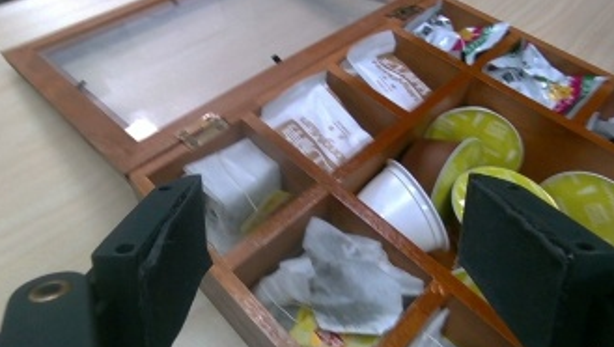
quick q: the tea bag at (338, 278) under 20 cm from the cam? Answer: Yes
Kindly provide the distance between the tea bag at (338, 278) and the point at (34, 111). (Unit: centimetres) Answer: 24.3 cm
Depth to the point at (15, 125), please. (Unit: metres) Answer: 0.262 m
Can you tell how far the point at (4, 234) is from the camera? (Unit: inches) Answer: 8.4 in
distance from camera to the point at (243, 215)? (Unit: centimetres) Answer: 18.4 cm
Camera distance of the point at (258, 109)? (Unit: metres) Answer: 0.214 m
